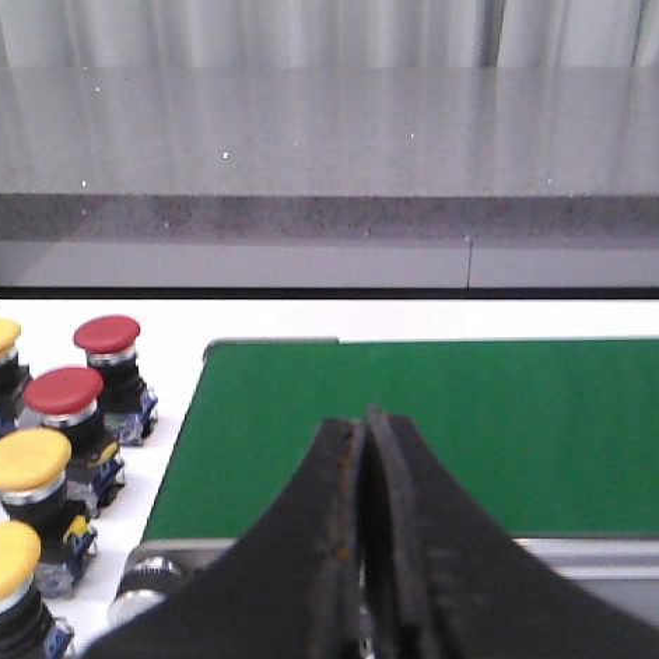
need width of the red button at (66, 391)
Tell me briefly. The red button at (66, 391): about 3.8 cm.
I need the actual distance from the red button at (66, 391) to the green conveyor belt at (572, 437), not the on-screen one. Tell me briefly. Looks like 25.5 cm.
